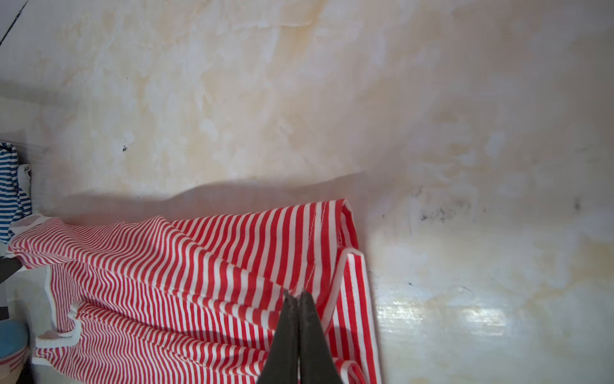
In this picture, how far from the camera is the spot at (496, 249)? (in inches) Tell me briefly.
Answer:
It's 4.6in away.
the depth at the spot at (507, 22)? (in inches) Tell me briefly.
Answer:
That's 4.4in.
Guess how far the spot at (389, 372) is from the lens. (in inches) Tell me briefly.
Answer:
Looks like 5.6in.
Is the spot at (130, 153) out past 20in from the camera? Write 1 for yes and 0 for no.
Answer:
0
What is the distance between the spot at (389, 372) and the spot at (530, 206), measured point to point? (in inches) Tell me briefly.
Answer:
Around 5.0in, point to point.
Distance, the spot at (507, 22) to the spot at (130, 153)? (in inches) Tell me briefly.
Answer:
They're about 13.5in apart.
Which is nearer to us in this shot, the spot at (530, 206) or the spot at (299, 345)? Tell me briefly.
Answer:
The spot at (299, 345) is closer.
